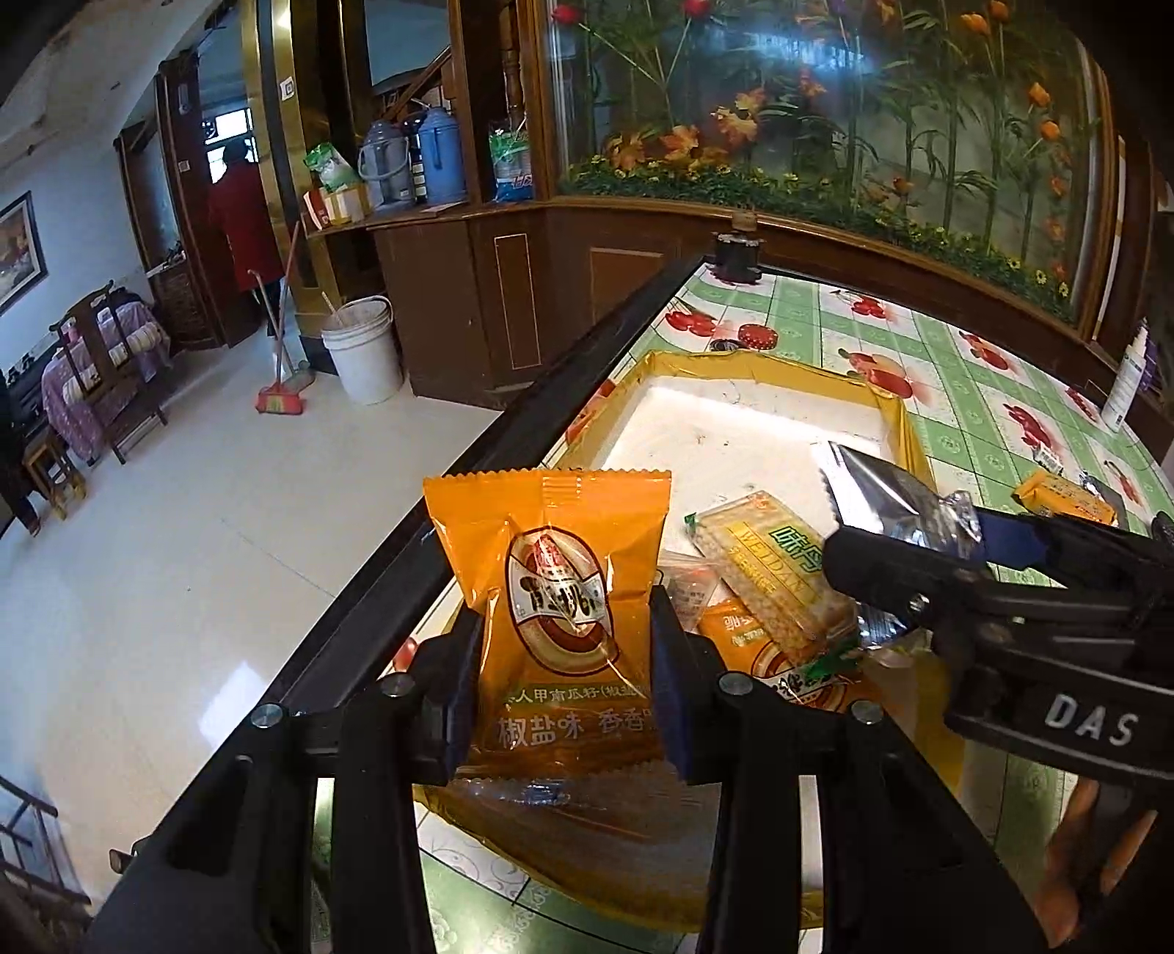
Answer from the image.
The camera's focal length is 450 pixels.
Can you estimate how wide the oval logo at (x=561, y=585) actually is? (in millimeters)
About 23 mm across.
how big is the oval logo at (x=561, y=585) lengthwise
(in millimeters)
My estimate is 35 mm.
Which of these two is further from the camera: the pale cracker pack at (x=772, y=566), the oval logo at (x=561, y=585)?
The pale cracker pack, I'd say.
